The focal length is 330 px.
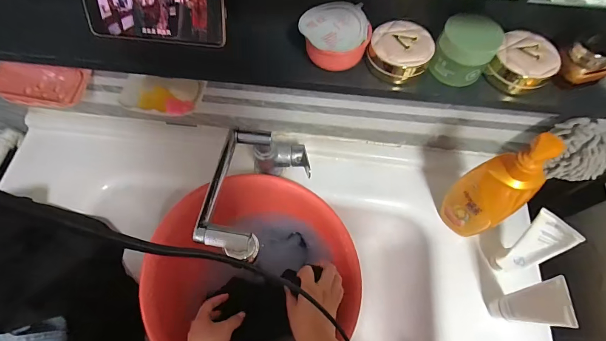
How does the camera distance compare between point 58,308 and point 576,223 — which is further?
point 576,223

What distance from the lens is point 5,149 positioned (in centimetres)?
74.1

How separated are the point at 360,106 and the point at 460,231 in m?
0.279

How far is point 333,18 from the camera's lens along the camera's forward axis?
1.232 ft

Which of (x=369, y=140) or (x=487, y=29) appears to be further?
(x=369, y=140)

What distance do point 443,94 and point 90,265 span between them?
0.635 meters

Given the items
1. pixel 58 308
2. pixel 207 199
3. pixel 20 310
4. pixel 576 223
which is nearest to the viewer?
pixel 207 199

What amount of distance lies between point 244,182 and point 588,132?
532 mm

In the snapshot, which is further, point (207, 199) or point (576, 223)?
point (576, 223)

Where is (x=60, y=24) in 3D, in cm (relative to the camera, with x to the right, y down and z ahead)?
(-30.0, -18.0, 41.3)

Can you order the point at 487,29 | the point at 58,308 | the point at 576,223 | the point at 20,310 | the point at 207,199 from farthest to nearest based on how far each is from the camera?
the point at 576,223
the point at 58,308
the point at 20,310
the point at 207,199
the point at 487,29

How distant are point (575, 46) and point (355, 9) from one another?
0.240 meters

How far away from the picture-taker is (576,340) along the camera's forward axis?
0.565m

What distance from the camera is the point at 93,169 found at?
65.3 centimetres

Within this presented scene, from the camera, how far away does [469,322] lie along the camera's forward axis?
549 mm

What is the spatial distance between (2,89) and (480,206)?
780 mm

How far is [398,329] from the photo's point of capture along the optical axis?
601mm

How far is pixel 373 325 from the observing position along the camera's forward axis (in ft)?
2.050

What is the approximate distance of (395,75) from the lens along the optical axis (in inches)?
15.46

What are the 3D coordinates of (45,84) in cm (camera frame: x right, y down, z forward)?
(-43.2, -14.3, 55.8)

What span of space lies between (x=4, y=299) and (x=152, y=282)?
201 mm

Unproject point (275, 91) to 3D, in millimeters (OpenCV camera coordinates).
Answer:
(-47, -134, 567)

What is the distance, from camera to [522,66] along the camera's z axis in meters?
0.360
